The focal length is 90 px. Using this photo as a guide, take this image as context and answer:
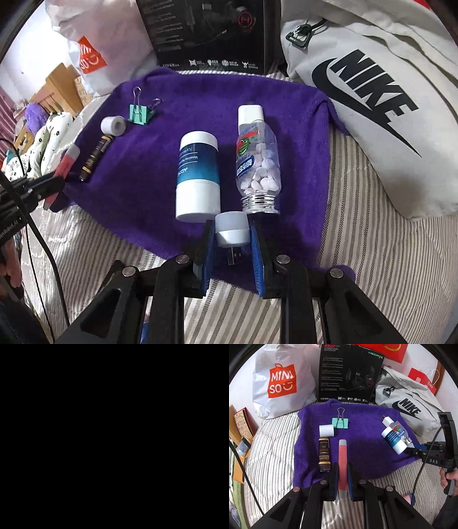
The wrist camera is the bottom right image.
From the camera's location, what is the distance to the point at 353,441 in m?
0.21

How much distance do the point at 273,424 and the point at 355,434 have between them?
25.8 cm

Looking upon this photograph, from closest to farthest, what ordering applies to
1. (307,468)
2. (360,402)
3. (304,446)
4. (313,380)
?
(307,468) → (304,446) → (313,380) → (360,402)

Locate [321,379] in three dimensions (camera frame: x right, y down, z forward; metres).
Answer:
(-0.067, -0.205, 0.225)

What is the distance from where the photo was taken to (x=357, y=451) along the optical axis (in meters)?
0.20

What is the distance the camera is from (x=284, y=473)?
148 mm

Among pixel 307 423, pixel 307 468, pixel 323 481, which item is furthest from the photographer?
pixel 307 423

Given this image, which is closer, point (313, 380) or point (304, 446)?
point (304, 446)

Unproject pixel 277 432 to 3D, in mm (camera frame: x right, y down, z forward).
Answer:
(-184, -29, 200)

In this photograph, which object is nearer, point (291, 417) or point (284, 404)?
point (284, 404)

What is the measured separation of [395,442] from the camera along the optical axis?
7.50 inches

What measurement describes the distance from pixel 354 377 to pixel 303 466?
0.30 meters

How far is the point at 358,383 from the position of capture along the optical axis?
257mm

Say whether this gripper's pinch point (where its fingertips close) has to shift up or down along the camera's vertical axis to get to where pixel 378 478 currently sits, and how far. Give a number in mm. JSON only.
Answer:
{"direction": "down", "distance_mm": 42}

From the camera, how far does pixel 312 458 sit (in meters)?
0.15

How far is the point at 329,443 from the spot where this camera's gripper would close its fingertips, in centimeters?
8.1

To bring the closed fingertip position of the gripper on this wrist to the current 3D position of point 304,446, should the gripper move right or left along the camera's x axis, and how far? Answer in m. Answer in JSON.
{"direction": "left", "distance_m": 0.069}

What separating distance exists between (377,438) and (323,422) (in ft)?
0.51

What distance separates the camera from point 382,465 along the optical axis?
182 mm

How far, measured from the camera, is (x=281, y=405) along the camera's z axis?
19.4cm

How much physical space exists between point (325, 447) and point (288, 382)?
0.608 ft

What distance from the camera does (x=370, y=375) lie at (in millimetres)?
229

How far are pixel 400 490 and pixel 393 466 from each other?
6.5 cm

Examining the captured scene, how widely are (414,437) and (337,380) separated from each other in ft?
1.05

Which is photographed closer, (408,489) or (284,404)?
(408,489)

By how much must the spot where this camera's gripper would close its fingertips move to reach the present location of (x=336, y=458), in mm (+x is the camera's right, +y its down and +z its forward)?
(-11, -3, 50)

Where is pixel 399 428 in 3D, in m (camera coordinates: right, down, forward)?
(0.172, -0.044, 0.223)
